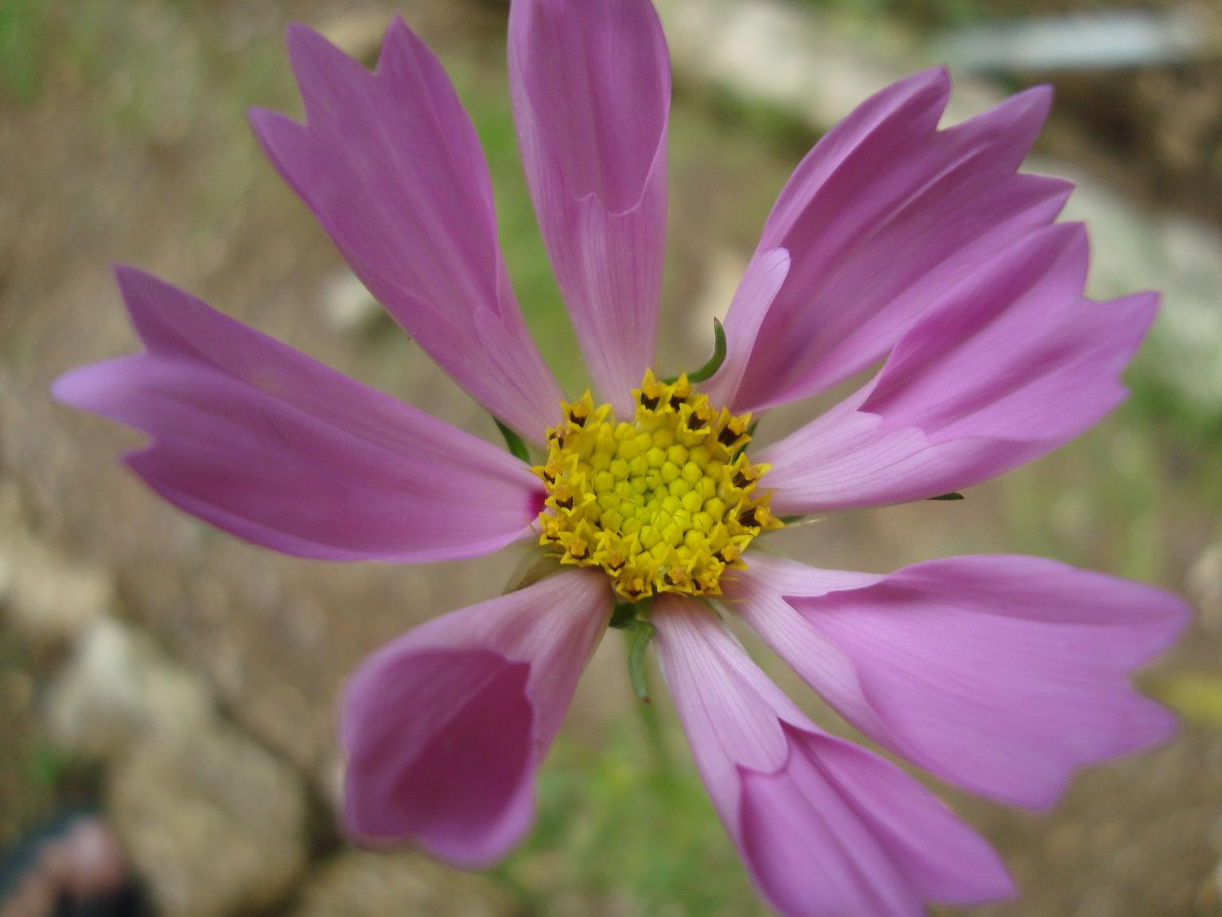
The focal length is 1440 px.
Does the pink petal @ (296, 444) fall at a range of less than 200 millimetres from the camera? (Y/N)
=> Y
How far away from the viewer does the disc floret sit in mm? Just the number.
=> 95
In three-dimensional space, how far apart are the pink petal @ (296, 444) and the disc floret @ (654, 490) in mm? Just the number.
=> 26
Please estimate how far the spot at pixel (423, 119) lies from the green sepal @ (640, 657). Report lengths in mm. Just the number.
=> 33
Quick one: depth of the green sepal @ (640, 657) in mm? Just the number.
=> 82
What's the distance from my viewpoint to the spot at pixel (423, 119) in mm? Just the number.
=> 83
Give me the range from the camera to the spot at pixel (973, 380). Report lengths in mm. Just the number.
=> 86
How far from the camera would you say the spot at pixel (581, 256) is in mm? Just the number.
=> 90
